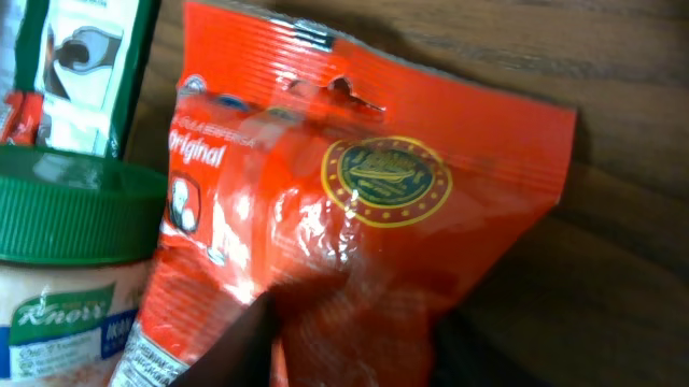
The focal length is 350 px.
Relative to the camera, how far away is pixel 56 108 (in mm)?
164

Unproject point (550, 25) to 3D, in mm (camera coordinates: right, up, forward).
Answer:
(54, 43, 89)

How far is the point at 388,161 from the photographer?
0.078m

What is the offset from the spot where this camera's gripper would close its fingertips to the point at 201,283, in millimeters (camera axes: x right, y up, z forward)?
(-38, 10, 0)

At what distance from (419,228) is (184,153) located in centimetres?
6.6

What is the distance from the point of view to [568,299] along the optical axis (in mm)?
86

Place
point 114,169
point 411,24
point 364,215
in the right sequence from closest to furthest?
point 364,215
point 411,24
point 114,169

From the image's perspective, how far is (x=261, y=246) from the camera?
3.23 inches

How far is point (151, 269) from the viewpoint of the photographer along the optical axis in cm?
11.5

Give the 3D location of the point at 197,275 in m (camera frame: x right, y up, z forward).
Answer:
(-0.040, -0.023, 0.096)

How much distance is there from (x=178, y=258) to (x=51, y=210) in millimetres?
36

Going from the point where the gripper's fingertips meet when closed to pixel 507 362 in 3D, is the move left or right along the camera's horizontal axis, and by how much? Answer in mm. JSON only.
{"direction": "right", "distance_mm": 28}

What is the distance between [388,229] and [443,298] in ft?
0.069

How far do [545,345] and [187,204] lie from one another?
0.329ft

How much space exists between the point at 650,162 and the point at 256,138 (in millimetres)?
94

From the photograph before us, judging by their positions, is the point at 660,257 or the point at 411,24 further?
the point at 411,24

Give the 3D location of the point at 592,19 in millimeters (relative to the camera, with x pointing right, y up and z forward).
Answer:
(62, 43, 85)

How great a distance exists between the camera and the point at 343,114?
9.0 cm

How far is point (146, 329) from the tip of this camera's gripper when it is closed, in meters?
0.057

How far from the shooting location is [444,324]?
73mm

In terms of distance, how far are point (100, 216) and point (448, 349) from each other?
10.1 centimetres

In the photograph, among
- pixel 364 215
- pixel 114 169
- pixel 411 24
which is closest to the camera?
pixel 364 215

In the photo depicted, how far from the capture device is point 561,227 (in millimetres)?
87

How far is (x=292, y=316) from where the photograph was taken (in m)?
0.080

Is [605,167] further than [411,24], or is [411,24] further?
[411,24]

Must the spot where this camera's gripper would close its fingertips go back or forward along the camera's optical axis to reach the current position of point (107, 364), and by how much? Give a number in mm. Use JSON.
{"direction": "forward", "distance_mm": 19}
